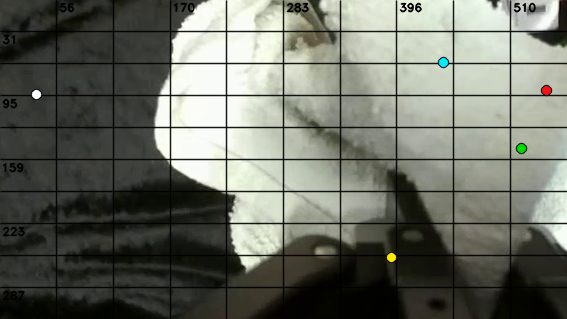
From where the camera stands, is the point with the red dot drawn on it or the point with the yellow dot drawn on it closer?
the point with the yellow dot drawn on it

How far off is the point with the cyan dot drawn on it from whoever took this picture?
16.0 cm

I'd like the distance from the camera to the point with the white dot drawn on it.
36.5 cm

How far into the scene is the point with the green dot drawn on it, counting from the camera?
14.0 cm

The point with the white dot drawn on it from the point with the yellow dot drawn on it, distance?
30.1 cm

